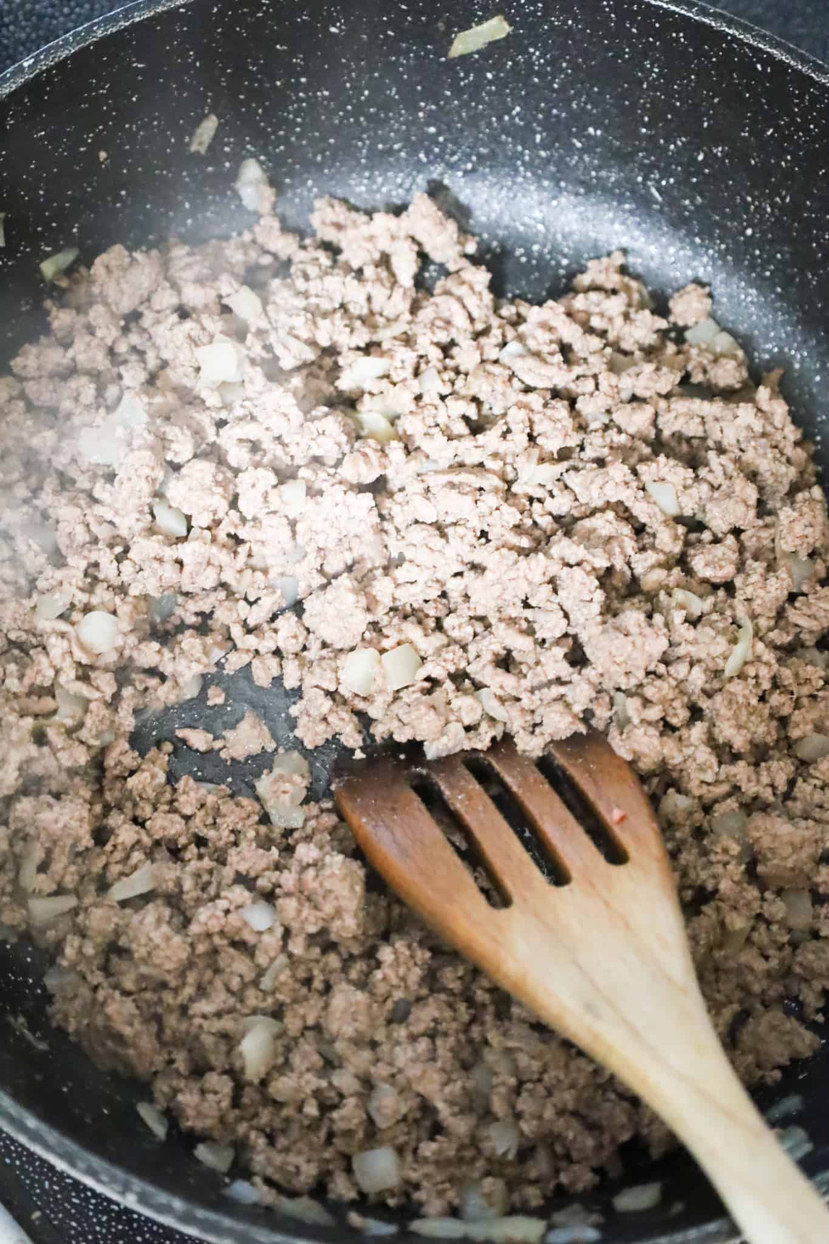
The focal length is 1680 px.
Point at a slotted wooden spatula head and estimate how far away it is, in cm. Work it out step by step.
Position in the image: (528, 896)
Opposite edges: (357, 766), (687, 970)
Span in the image = √((687 - 357)² + (970 - 766)²) = 388 px
Actual span ≈ 7.6 cm
Depth = focal length × actual span / span in the image = 1680 × 7.6 / 388 = 32.9 cm
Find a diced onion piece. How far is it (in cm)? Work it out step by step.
Position in the image: (281, 796)
Opposite edges: (281, 825), (289, 752)
Span in the image = √((289 - 281)² + (825 - 752)²) = 73 px
Actual span ≈ 1.6 cm
Depth = focal length × actual span / span in the image = 1680 × 1.6 / 73 = 36.8 cm
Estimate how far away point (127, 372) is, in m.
0.386
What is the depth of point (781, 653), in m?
0.367
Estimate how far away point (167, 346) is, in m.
0.388
